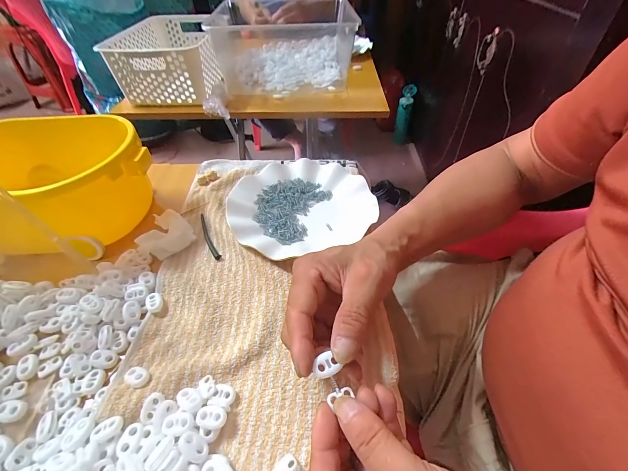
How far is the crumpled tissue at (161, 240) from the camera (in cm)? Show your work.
Endpoints: (143, 249), (179, 213)
Real span ~ 6.2 cm
Span in pixels = sqrt((179 - 143)**2 + (249 - 213)**2) = 51 px
Focal length ~ 300 px
Depth = focal length * real span / span in pixels = 300 * 6.2 / 51 = 36.5 cm
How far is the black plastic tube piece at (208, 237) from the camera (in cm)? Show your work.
Endpoints: (200, 215), (219, 260)
Real span ~ 6.0 cm
Span in pixels = sqrt((219 - 200)**2 + (260 - 215)**2) = 49 px
Depth = focal length * real span / span in pixels = 300 * 6.0 / 49 = 36.7 cm
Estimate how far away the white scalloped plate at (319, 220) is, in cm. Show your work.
Endpoints: (227, 224), (369, 188)
Real span ~ 19.7 cm
Span in pixels = sqrt((369 - 227)**2 + (224 - 188)**2) = 146 px
Depth = focal length * real span / span in pixels = 300 * 19.7 / 146 = 40.5 cm
